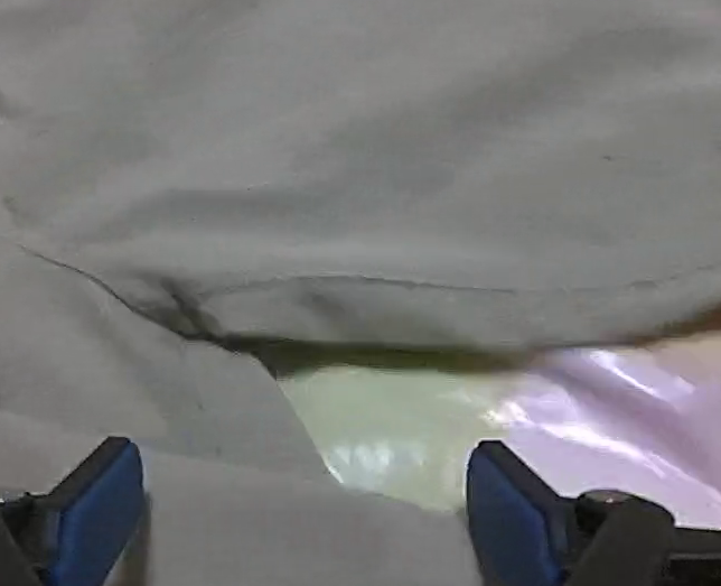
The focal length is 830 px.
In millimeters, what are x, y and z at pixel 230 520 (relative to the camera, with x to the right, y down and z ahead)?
(-23, 40, 143)

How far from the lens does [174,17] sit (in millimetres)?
269

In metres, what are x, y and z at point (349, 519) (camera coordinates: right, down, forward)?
(-0.002, 0.039, 0.141)

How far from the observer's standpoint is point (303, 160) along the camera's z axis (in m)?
0.227

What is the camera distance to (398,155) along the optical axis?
0.221m

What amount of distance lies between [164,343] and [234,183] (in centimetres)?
5.0

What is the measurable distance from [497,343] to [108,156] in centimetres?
13.1

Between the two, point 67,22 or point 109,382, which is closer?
point 109,382

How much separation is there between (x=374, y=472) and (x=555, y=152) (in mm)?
93

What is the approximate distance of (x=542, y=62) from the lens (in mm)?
224

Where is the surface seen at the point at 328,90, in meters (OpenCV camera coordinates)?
(-0.009, -0.059, 0.237)

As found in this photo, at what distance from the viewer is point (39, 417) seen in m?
0.187

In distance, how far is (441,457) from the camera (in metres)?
0.185

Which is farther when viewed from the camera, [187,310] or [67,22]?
[67,22]

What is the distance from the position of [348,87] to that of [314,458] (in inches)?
4.27

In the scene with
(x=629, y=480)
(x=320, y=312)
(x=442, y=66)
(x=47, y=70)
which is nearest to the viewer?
(x=629, y=480)

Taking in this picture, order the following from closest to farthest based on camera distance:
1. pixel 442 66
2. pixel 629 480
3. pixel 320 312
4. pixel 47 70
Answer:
pixel 629 480 → pixel 320 312 → pixel 442 66 → pixel 47 70

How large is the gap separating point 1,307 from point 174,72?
94 millimetres

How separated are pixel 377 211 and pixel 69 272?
0.086m

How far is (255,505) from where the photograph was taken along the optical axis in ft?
0.471

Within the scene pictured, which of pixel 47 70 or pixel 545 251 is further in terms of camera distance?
pixel 47 70

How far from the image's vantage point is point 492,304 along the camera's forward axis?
0.637ft

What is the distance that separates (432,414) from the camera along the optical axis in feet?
0.626
